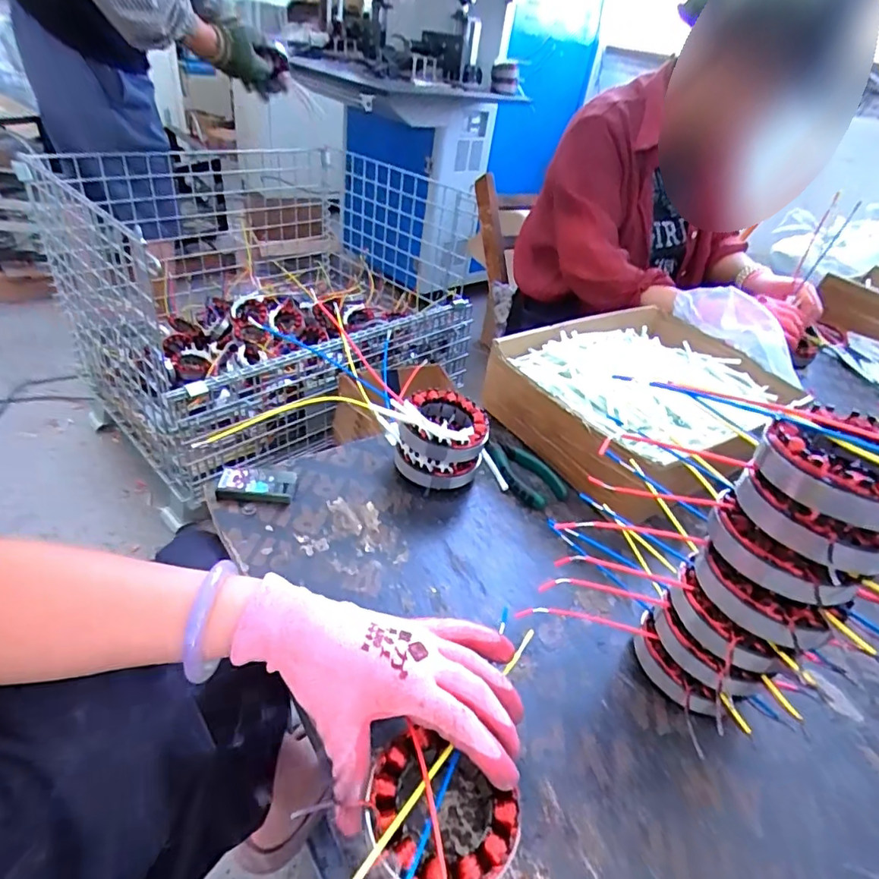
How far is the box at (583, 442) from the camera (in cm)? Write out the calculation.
Edge pixels: (490, 353), (701, 491)
Physical size ≈ 30.3 cm
Apparent size = √((701 − 490)² + (491 − 353)²) = 252 px
Focal length ≈ 540 px
Distance = focal length × physical size ÷ apparent size = 540 × 30.3 ÷ 252 = 64.9 cm
